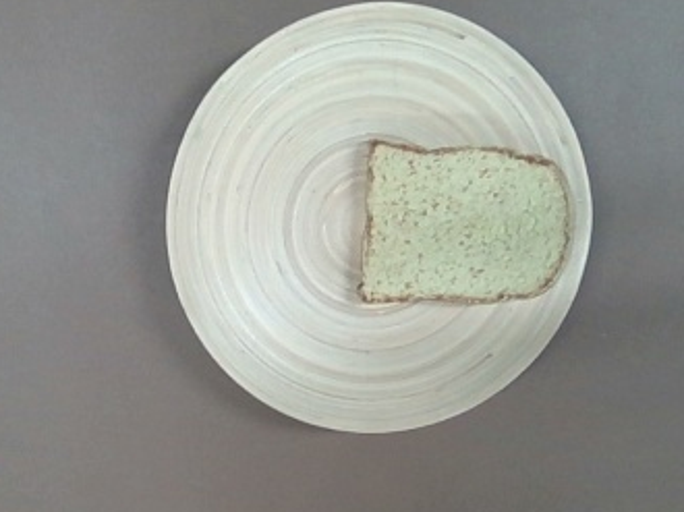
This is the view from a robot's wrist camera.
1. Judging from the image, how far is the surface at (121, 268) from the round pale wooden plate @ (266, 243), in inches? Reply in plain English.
Straight-line distance, the surface at (121, 268) to the round pale wooden plate @ (266, 243): 4.5 inches.
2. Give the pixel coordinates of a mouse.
I can't see the mouse here.
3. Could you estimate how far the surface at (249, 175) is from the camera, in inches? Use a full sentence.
The camera is separated from the surface at (249, 175) by 23.0 inches.
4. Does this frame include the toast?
yes
